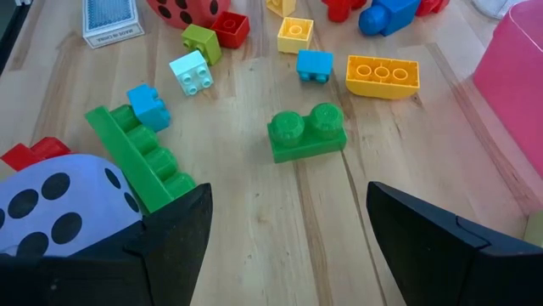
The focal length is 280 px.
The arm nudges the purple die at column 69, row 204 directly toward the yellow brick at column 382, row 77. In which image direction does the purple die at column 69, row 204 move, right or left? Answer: Right
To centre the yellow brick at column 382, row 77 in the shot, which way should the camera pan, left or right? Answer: Right
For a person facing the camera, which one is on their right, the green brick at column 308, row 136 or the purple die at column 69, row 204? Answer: The purple die
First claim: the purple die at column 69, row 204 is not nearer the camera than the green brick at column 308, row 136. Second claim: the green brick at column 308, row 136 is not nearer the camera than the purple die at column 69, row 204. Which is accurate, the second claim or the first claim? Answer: The second claim
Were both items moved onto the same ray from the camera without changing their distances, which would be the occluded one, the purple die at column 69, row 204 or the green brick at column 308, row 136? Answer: The green brick
